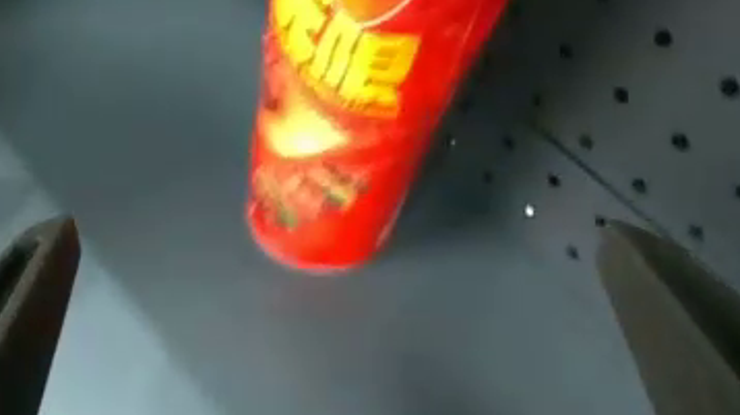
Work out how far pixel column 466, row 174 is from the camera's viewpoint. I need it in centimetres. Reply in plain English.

Looking through the camera, pixel column 466, row 174 is about 31.9 cm away.

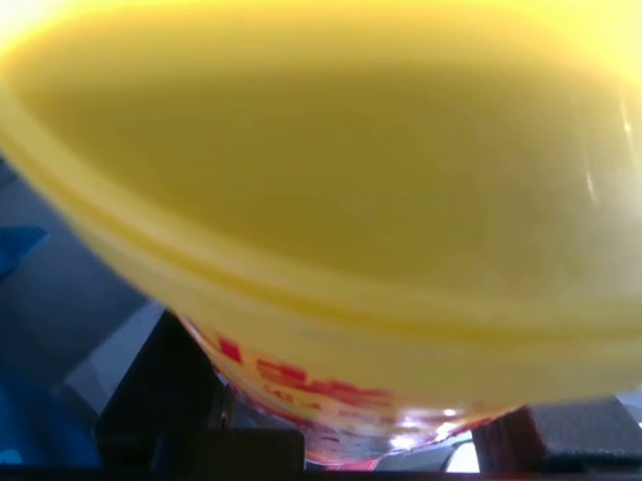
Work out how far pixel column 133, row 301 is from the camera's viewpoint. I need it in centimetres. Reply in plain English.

Looking through the camera, pixel column 133, row 301 is about 26.0 cm away.

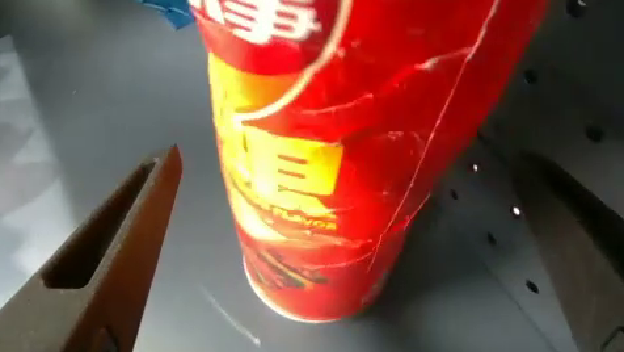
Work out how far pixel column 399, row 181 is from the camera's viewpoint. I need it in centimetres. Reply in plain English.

Looking through the camera, pixel column 399, row 181 is about 9.3 cm away.

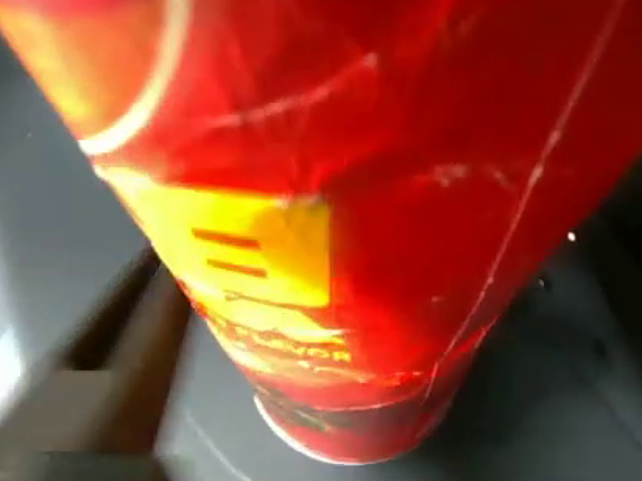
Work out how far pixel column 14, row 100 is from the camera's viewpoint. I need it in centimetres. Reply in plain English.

Looking through the camera, pixel column 14, row 100 is about 25.2 cm away.

